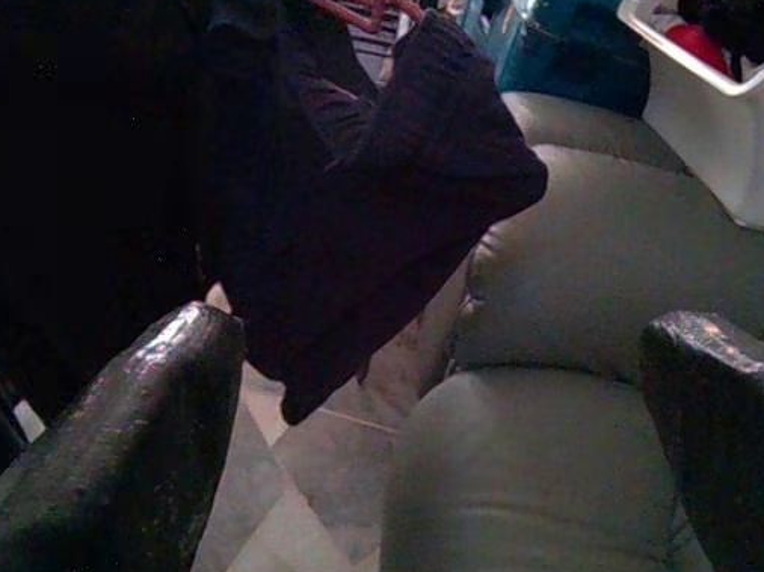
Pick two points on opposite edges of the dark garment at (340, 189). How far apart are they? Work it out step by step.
Physical size ≈ 23.8 cm
Edge pixels: (208, 51), (436, 290)
Size in pixels = √((436 - 208)² + (290 - 51)²) = 330 px
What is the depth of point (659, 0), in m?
0.767
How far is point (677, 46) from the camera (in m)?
0.671
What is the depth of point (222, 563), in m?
0.848
